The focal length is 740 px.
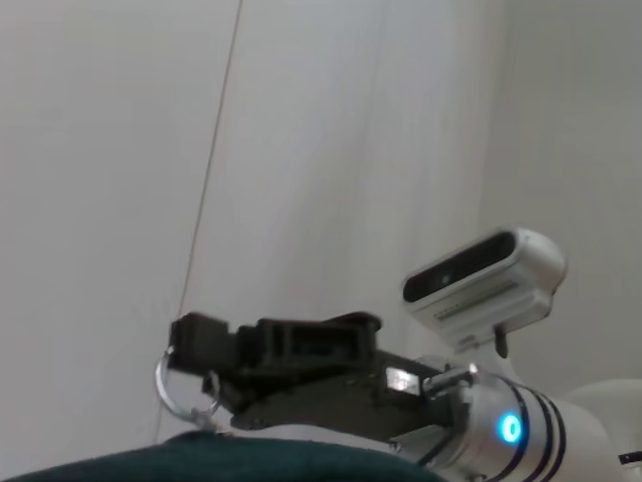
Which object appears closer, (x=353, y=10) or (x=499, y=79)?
(x=353, y=10)

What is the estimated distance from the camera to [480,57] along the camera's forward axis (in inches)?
63.43

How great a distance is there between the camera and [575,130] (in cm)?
171.5

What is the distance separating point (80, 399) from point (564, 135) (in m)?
1.402

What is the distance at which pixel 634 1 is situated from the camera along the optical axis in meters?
1.726

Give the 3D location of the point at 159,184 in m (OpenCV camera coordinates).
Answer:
(-0.142, -0.050, 0.658)

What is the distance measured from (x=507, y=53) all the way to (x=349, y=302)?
100.1 cm

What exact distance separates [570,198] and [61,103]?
1.376m

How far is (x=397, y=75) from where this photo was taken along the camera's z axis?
3.831 feet

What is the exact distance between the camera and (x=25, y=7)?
0.510 metres

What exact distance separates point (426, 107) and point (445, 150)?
14.8 centimetres

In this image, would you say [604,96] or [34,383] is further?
[604,96]

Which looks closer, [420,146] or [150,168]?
[150,168]

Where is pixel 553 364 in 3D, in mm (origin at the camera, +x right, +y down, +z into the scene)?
(512, 274, 1660)

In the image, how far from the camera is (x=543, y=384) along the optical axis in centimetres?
166.0

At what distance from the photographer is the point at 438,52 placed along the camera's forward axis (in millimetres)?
1335

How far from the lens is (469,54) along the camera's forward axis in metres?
1.528
